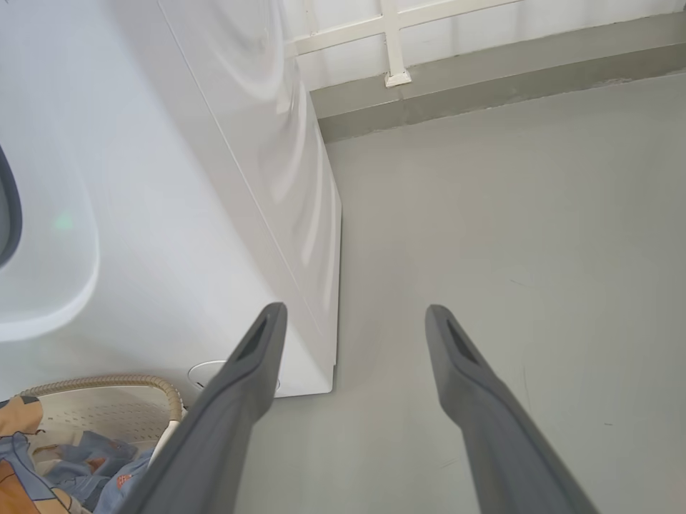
[request] Which one is closer up, pixel (10, 233) or pixel (494, 429)?
[reply] pixel (494, 429)
[request] Which one is closer up, pixel (361, 252) or pixel (560, 45)?
[reply] pixel (361, 252)
[request] Which one is closer up, pixel (117, 424) or pixel (274, 86)?
[reply] pixel (274, 86)
[request] How far are pixel (10, 233) and pixel (117, 424) from each other?
[reply] approx 29.0 centimeters
[request] Pixel (66, 183) is how far from the camera?
[reply] Estimated at 23.9 centimeters.
